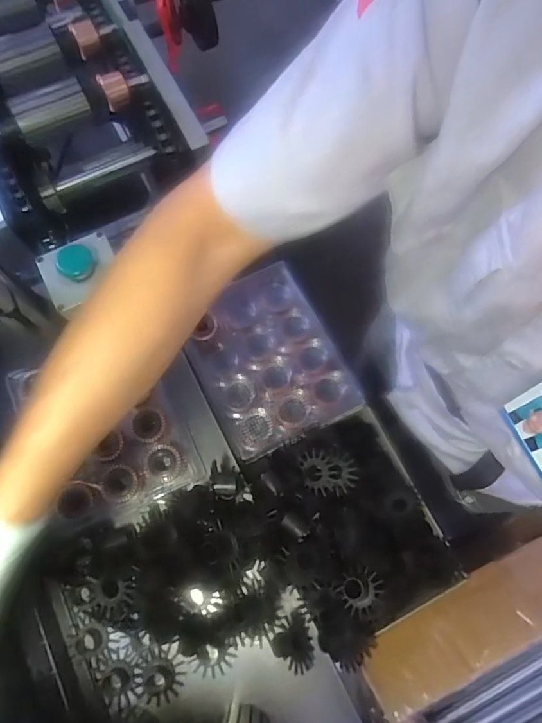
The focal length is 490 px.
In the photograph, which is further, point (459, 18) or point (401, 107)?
point (401, 107)

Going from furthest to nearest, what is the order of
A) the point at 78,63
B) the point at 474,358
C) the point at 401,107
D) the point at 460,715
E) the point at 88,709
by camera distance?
the point at 78,63
the point at 460,715
the point at 88,709
the point at 474,358
the point at 401,107

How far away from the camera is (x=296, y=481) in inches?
20.04

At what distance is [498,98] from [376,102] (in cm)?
5.5

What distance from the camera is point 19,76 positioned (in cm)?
59.0

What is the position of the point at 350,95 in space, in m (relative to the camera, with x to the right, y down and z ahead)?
(0.040, -0.133, 0.242)

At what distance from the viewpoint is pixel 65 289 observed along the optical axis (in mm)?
518

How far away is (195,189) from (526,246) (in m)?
0.193

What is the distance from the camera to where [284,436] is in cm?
55.0

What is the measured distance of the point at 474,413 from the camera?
16.50 inches

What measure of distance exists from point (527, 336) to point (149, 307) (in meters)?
0.232

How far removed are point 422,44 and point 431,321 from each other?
19.2cm

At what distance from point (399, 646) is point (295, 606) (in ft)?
0.369

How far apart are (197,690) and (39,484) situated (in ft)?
0.983

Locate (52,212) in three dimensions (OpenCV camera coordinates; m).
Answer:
(-0.284, -0.193, 0.632)

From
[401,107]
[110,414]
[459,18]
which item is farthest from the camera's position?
[110,414]

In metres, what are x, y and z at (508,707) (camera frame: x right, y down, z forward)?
(0.257, 0.375, 0.527)

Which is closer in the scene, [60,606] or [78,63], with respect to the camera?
[60,606]

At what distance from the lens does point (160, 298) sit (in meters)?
0.303

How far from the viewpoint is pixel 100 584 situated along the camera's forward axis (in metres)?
0.452

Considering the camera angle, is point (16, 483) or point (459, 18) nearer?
point (459, 18)

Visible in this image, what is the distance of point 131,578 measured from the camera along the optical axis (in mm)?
444

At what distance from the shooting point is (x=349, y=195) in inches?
11.13
